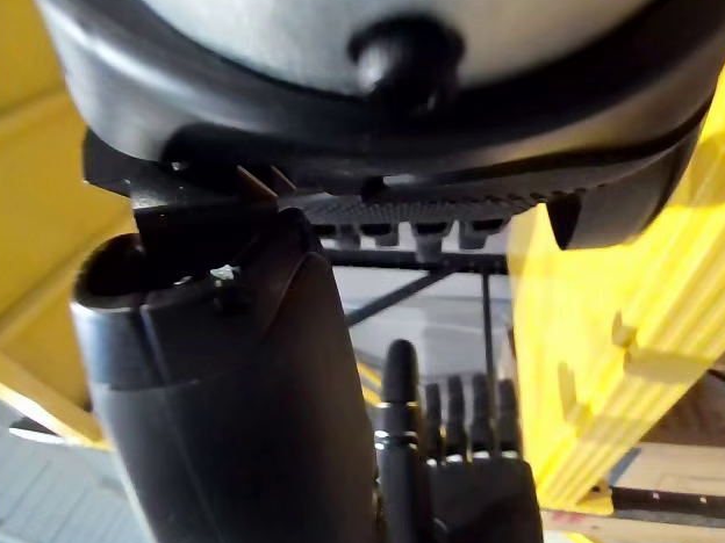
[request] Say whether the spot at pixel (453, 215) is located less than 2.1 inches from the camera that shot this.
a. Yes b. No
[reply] b.
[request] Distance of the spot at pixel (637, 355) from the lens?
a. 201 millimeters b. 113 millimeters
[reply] a.
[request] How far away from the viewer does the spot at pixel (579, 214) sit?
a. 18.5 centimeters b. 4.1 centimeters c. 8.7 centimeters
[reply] c.
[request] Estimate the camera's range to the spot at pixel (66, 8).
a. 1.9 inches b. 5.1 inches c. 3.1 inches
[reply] a.
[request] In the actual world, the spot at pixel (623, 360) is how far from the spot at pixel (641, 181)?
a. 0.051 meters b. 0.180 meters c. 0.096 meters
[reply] b.
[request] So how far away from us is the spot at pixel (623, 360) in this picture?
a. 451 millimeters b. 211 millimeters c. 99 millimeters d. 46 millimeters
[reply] b.
